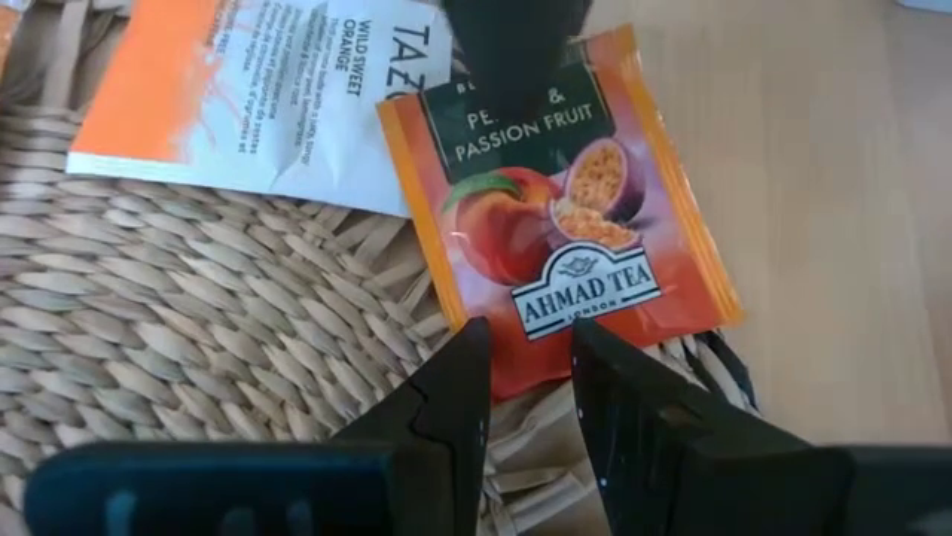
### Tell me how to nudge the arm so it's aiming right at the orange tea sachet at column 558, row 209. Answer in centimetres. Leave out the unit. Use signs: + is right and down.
[0.9, -2.8]

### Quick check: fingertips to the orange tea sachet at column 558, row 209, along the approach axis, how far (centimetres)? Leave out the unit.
1.5

